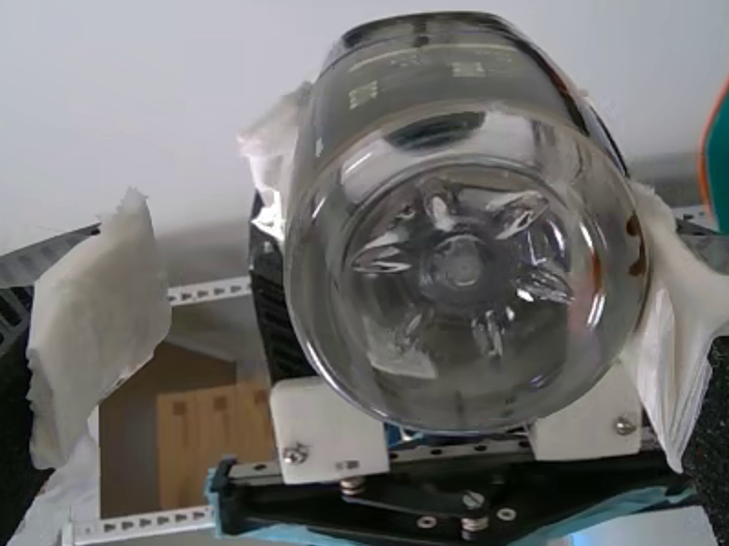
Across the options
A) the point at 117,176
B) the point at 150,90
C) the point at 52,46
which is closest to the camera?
the point at 52,46

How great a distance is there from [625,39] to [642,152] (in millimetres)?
346

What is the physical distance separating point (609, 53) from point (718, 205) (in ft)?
0.74

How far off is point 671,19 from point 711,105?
0.853 ft

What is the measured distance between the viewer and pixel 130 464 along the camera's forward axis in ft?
4.48

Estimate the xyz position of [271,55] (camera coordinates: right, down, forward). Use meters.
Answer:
(-0.101, -0.237, 0.781)

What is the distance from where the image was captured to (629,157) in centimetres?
113.9

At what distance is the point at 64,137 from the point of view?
0.91 m

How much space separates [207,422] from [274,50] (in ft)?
2.69

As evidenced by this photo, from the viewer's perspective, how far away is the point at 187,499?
1.33 metres

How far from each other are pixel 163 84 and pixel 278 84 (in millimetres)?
128

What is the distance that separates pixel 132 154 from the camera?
0.96 metres

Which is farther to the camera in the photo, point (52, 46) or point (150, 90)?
point (150, 90)

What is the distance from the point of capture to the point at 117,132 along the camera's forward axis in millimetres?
911

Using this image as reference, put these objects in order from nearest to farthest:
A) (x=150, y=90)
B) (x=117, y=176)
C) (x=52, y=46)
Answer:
1. (x=52, y=46)
2. (x=150, y=90)
3. (x=117, y=176)

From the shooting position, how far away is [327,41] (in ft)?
2.51

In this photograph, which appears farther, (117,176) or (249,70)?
(117,176)

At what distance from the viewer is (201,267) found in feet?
4.57

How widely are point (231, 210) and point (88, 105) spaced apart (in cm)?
34.3

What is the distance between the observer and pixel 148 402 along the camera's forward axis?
4.662 ft

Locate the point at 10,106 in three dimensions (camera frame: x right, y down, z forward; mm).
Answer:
(-403, -190, 838)

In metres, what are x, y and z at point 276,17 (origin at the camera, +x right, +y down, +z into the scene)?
(-0.088, -0.259, 0.722)
